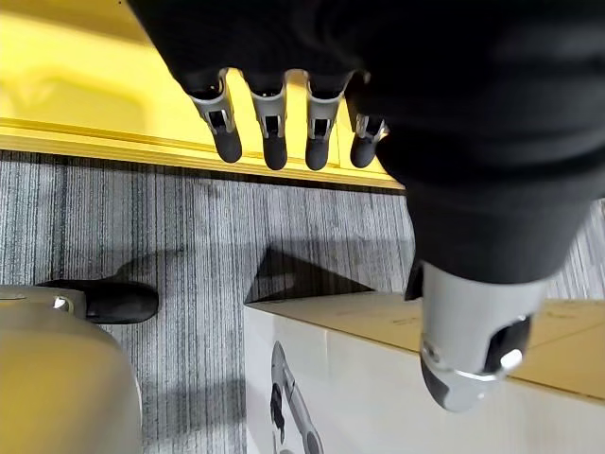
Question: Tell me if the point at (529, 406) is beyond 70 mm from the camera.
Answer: yes

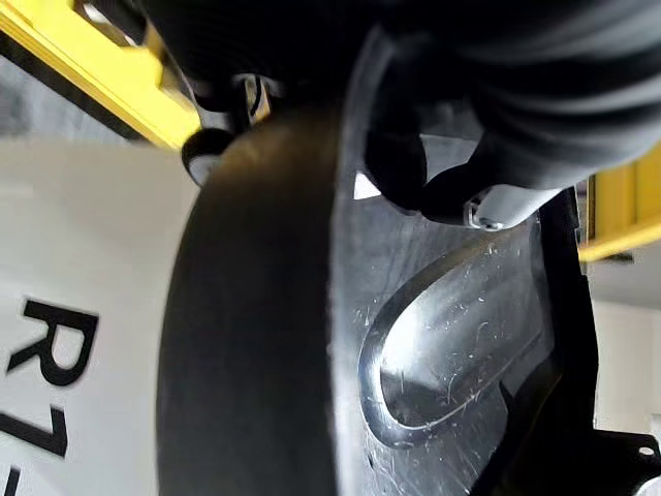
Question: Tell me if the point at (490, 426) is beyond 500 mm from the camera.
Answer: no

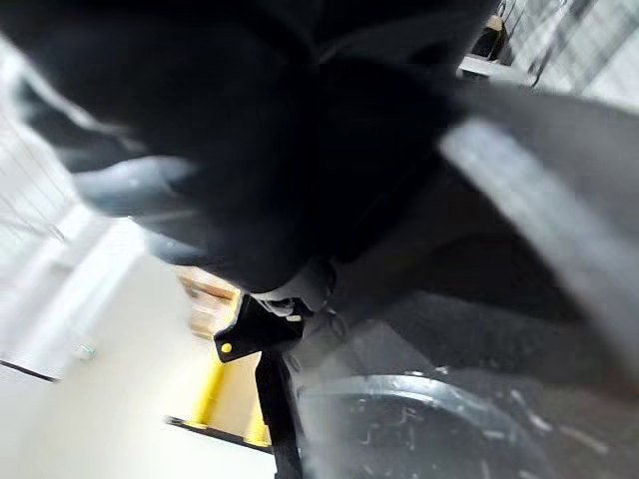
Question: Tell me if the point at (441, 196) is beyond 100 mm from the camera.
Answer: no

